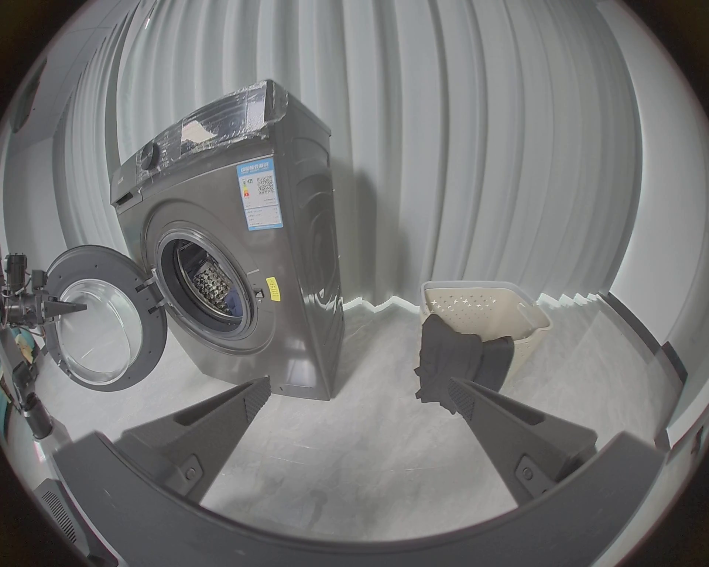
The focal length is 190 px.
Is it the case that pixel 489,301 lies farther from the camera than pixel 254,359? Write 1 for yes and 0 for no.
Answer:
1
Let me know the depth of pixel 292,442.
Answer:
485 mm
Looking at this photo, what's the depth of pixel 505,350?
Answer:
384 mm
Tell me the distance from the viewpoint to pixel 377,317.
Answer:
1015 mm
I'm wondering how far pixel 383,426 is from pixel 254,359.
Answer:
458 mm
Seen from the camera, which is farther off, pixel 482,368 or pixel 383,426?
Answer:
pixel 383,426
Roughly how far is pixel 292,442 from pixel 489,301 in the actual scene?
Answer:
832 mm
